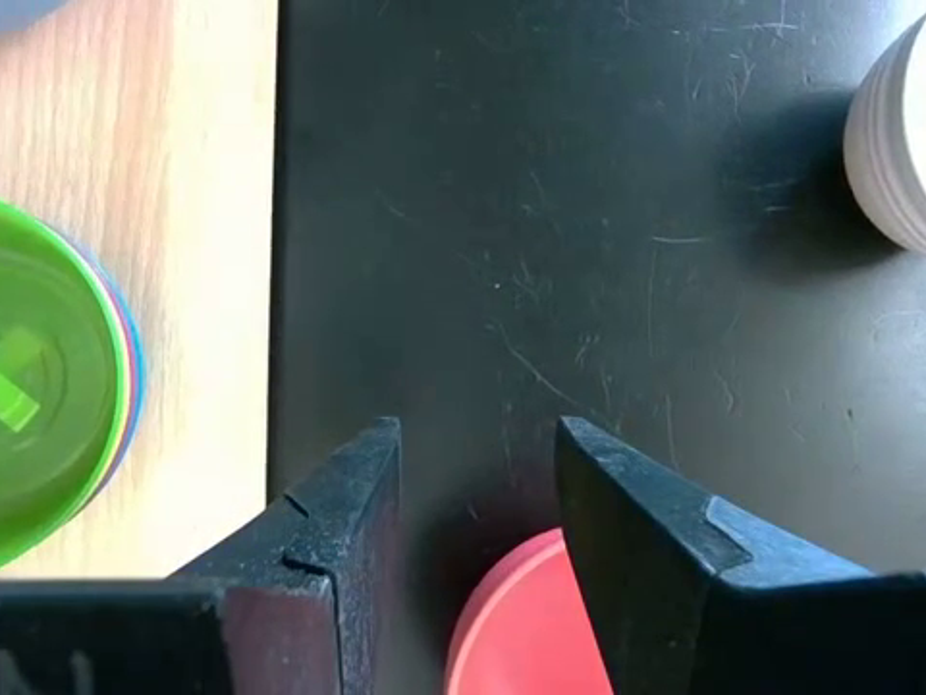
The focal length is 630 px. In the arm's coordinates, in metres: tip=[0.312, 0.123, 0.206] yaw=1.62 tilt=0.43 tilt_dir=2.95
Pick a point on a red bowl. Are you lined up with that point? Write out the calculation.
Red bowl: at (523, 653)
Going straight down, the gripper lands at: (410, 407)
Gap right in the picture ≈ 0.056 m
Gap up in the picture ≈ -0.120 m
Picture right, in the arm's axes = (cos(yaw), sin(yaw)) = (cos(1.62), sin(1.62)) = (-0.049, 0.999)
Picture up, in the arm's axes = (-sin(yaw), cos(yaw)) = (-0.999, -0.049)
Move = gap right × picture right + gap up × picture up = 0.056 × (-0.049, 0.999) + (-0.120) × (-0.999, -0.049) = (0.117, 0.062) m
Goal = tip + move = (0.312, 0.123) + (0.117, 0.062) = (0.429, 0.185) m
Length of the move = √(0.117² + 0.062²) = 0.132 m
Lined up (within 0.02 m)? 0.132 ≥ 0.02, so no
